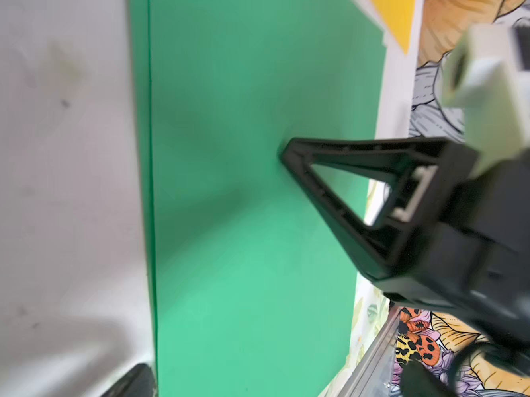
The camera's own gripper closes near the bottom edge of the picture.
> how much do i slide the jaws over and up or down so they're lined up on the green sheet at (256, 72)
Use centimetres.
1.2 centimeters to the left, then 9.2 centimeters up.
